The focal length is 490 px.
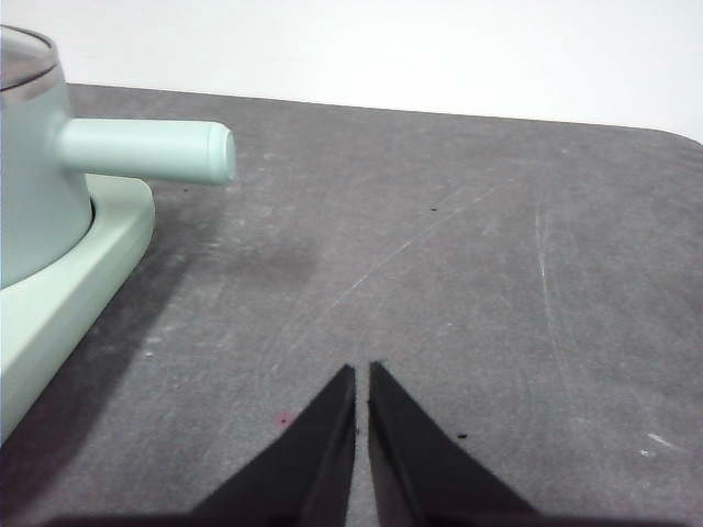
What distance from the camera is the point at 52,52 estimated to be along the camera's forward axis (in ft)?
0.802

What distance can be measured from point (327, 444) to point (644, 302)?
13.53 inches

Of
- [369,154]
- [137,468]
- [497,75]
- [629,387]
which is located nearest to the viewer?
[137,468]

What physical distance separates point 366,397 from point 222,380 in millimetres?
79

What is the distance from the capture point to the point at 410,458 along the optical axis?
0.079 m

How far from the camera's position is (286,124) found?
604 millimetres

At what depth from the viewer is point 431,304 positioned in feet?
1.104

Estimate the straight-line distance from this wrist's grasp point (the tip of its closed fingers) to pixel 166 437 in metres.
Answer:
0.158

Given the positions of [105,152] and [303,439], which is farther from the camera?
[105,152]

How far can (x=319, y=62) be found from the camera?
65.4cm

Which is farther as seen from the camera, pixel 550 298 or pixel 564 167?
pixel 564 167

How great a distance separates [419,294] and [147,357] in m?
0.176

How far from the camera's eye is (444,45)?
639 millimetres

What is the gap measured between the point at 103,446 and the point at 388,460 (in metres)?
0.195

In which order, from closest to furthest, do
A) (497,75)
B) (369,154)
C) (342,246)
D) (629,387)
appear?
1. (629,387)
2. (342,246)
3. (369,154)
4. (497,75)

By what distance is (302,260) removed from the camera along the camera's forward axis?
369 mm

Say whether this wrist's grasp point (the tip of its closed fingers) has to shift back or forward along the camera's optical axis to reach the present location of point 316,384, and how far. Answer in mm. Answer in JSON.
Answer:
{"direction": "forward", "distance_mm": 149}

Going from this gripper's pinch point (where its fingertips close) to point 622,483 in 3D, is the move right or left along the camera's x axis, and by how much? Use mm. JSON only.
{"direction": "right", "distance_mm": 124}

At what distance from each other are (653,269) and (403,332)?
223mm

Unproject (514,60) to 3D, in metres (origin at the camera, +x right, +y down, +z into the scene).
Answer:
(0.200, -0.261, 0.646)

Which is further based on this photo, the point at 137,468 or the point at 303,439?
the point at 137,468

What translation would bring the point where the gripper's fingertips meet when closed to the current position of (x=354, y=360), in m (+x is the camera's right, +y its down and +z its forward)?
(-0.005, 0.028, 0.166)

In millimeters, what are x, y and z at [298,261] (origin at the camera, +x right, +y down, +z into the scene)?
(-46, 0, 367)

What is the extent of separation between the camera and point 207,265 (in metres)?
0.355

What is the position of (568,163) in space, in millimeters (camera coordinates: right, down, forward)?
(238, -113, 568)

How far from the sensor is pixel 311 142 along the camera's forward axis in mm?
562

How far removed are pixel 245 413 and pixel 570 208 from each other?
363 millimetres
